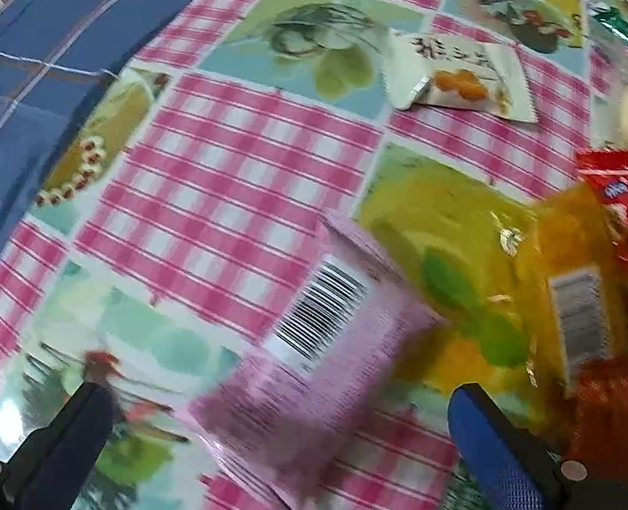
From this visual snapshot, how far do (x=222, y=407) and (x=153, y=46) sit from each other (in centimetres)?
23.7

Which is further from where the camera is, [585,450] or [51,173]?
[51,173]

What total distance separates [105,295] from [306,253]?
99 mm

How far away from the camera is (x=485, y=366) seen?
0.524 ft

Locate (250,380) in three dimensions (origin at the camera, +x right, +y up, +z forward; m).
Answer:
(-0.021, -0.042, 0.127)

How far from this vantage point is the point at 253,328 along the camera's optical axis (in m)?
0.166

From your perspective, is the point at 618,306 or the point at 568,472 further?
the point at 618,306

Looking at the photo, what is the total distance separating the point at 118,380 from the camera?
157 mm

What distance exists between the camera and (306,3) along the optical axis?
240mm

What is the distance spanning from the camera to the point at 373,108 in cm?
20.6

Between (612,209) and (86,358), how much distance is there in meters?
0.247

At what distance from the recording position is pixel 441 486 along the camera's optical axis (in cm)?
14.1

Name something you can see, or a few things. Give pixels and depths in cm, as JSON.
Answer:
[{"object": "pink packet", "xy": [314, 353], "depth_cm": 12.8}]

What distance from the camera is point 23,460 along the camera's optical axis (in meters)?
0.057

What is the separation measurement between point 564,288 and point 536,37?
209 mm

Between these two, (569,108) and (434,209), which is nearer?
(434,209)

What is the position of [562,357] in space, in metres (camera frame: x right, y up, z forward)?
(0.100, -0.039, 0.132)

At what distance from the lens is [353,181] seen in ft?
0.625
